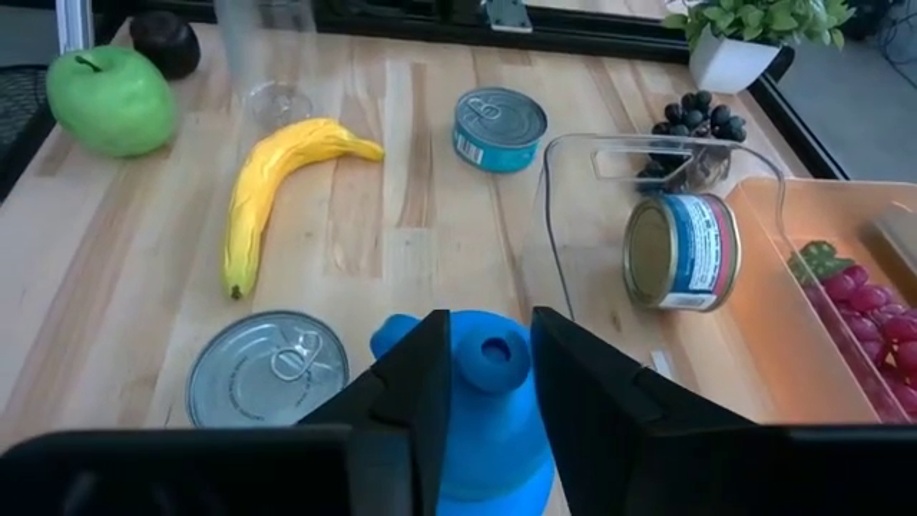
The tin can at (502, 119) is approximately 8 cm in width.
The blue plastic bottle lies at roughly 11 cm from the camera.
